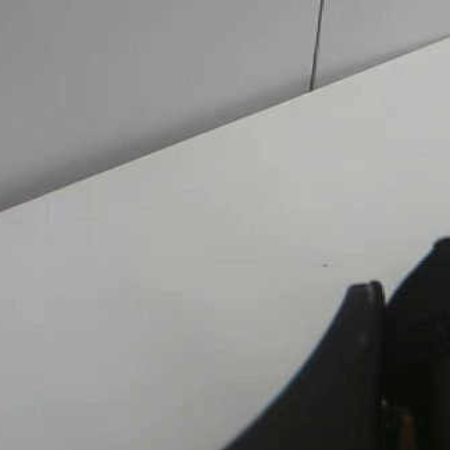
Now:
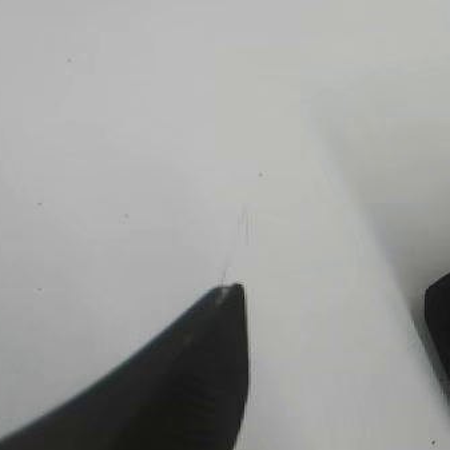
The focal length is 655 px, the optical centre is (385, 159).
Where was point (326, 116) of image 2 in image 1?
[148, 380]
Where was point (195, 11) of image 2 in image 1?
[2, 305]
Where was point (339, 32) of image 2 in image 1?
[157, 284]
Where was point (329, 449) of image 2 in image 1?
out of view
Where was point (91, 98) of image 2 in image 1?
out of view
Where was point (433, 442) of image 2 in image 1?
out of view
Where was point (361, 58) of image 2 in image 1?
[181, 304]
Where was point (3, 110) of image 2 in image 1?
out of view
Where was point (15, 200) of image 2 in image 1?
out of view
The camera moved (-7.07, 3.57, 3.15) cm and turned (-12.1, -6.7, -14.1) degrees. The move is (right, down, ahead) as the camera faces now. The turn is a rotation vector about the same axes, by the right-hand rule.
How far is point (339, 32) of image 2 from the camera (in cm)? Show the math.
Same point in image 1: (157, 284)
Lens distortion: small
Corrected for the turn = (157, 284) rotated by (12.1, 6.7, 14.1) degrees = (235, 96)
Disparity in x = 235 - 339 = -104 px
Pixels from centre = 235 - 385 = -150 px
Depth = (focal length · move right - pixels from centre · move ahead) / disparity = (655 · (-7.07) - (-150) · 3.15) / (-104) = (-4630.85 - (-472.5)) / (-104) = -4158.35 / (-104) = 40.0 cm
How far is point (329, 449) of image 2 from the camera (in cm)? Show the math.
Same point in image 1: out of view, so can't triangulate
Depth by eye ≈ 27.5 cm
